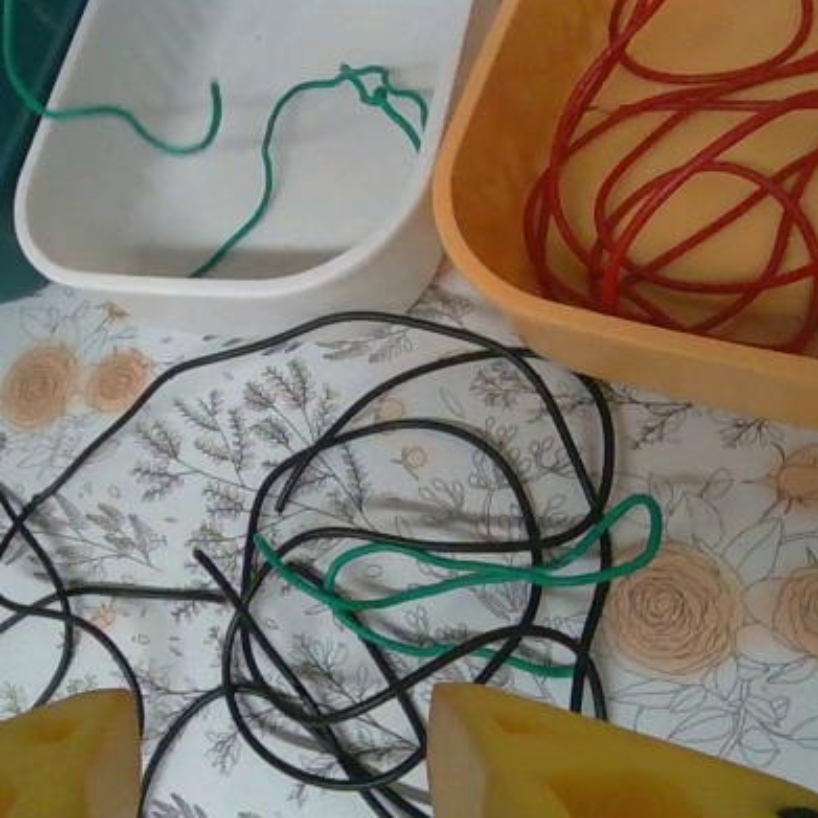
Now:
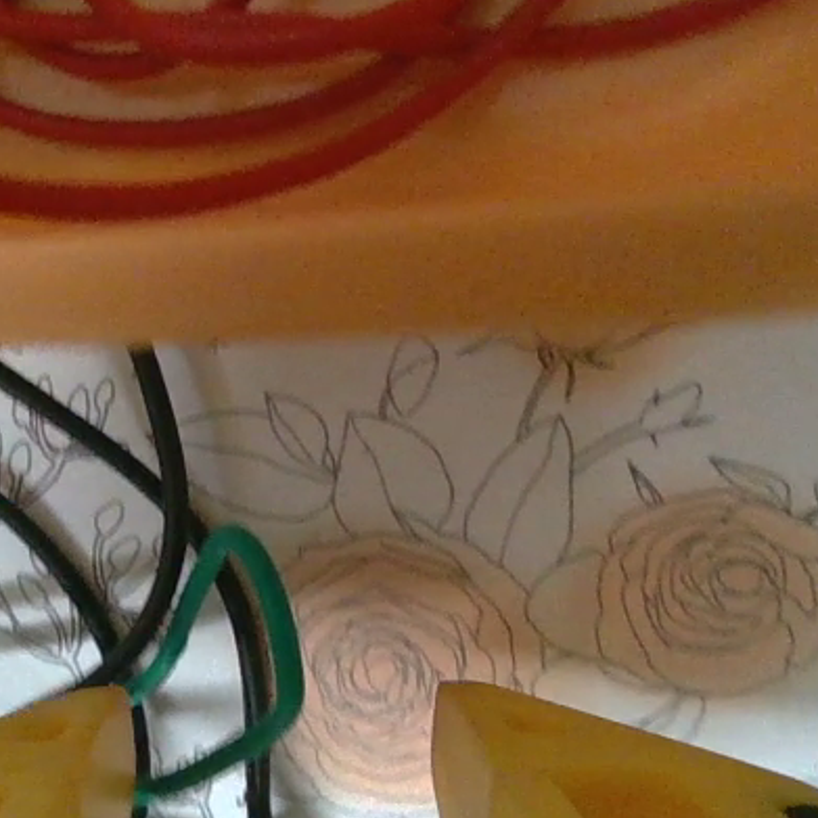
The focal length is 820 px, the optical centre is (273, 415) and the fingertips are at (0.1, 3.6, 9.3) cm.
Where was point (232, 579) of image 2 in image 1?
[607, 538]
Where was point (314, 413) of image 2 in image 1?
[670, 486]
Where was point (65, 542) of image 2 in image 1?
[532, 505]
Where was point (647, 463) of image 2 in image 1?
[815, 549]
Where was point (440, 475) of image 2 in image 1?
[718, 527]
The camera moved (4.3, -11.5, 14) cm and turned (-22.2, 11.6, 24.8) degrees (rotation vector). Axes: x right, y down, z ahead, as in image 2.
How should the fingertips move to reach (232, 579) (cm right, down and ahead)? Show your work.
In image 1: (607, 538)
Lens distortion: small
Corrected for the turn = (607, 538) rotated by (22.2, -11.6, -24.8) degrees = (391, 110)
Shift in y = 110 − 579 = -469 px
Pixels from centre = 110 − 415 = -305 px
Depth = (focal length × move down − pixels from centre × move ahead) ÷ shift = (820 × (-11.5) − (-305) × 14) ÷ (-469) = (-9430 − (-4270)) ÷ (-469) = -5160 ÷ (-469) = 11.0 cm
Right of the camera = (x − centre x) × depth ÷ focal length = (232 − 273) × 11.0 ÷ 820 = -0.6 cm
Down from the camera = (y − centre y) × depth ÷ focal length = (579 − 415) × 11.0 ÷ 820 = 2.2 cm
Offset = (right, down, depth) − fingertips = (-0.6, 2.2, 11.0) − (0.1, 3.6, 9.3) = (-0.7, -1.4, 1.7) cm
If I closed now, would that point be between the fingertips? no
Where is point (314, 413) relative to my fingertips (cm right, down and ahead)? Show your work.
In image 1: (670, 486)
Lens distortion: small
Corrected for the turn = (670, 486) rotated by (22.2, -11.6, -24.8) degrees = (431, 33)
Shift in y = 33 − 413 = -380 px
Pixels from centre = 33 − 415 = -382 px
Depth = (focal length × move down − pixels from centre × move ahead) ÷ shift = (820 × (-11.5) − (-382) × 14) ÷ (-380) = (-9430 − (-5348)) ÷ (-380) = -4082 ÷ (-380) = 10.7 cm
Right of the camera = (x − centre x) × depth ÷ focal length = (314 − 273) × 10.7 ÷ 820 = 0.5 cm
Down from the camera = (y − centre y) × depth ÷ focal length = (413 − 415) × 10.7 ÷ 820 = 0.0 cm
Offset = (right, down, depth) − fingertips = (0.5, 0.0, 10.7) − (0.1, 3.6, 9.3) = (0.4, -3.6, 1.4) cm
If I closed now, would that point be between the fingertips? no
